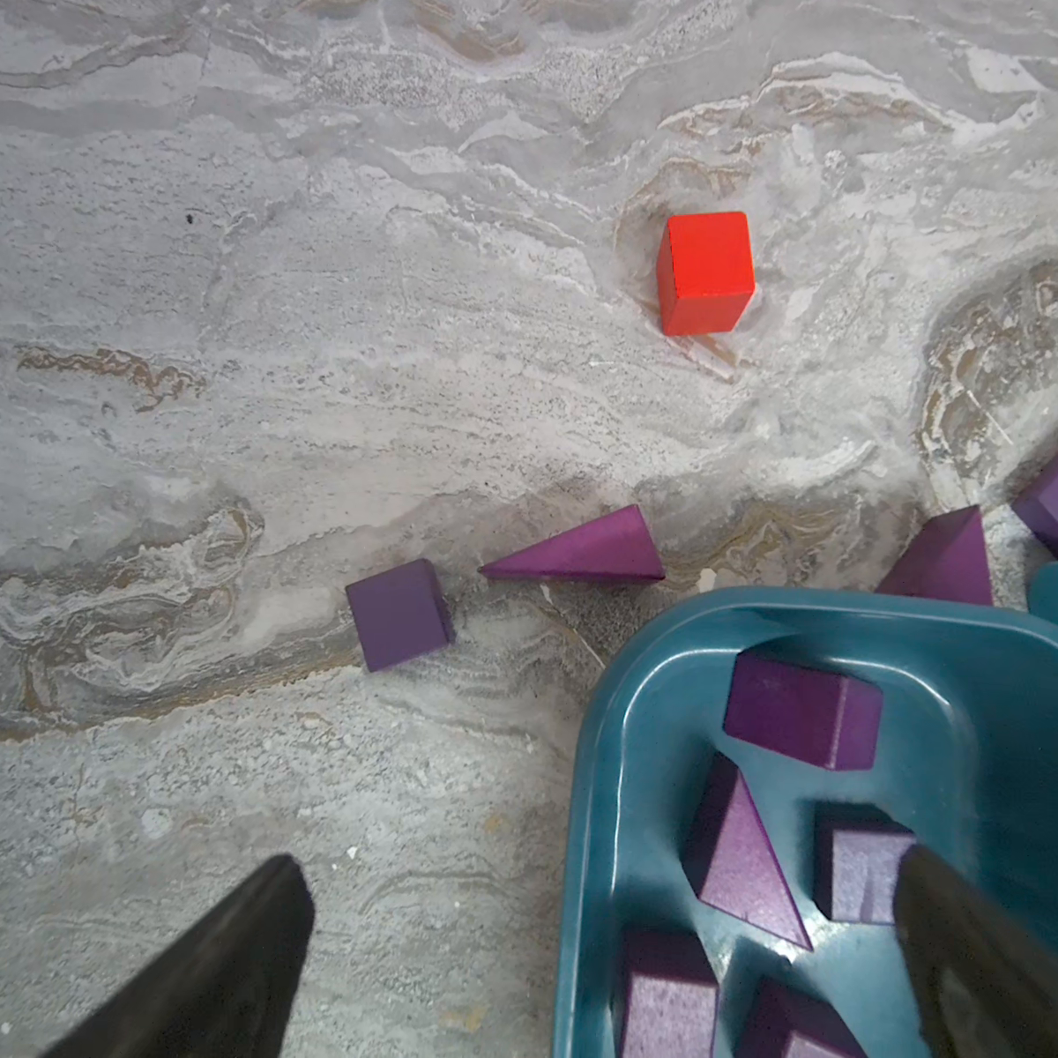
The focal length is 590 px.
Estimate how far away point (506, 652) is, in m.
0.220
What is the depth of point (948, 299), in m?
0.245
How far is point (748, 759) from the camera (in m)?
0.217
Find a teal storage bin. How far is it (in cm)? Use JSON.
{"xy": [1051, 631], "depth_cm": 16.6}
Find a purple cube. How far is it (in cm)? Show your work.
Pixel: (402, 613)
Edges: (356, 631), (444, 597)
Size in the image = √((444 − 356)² + (631 − 597)²) = 94 px
Physical size ≈ 3.1 cm
Depth = focal length × physical size ÷ size in the image = 590 × 3.1 ÷ 94 = 19.5 cm
